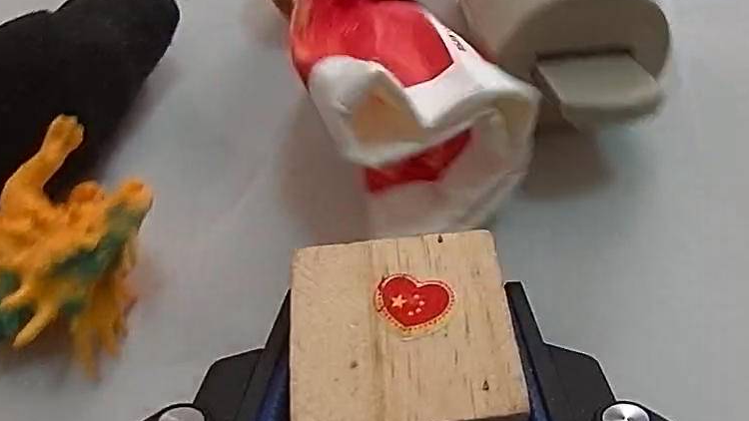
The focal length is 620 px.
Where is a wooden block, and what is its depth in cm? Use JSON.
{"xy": [408, 391], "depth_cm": 8.4}
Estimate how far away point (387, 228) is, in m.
0.14
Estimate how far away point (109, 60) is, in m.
0.16
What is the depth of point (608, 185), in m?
0.15
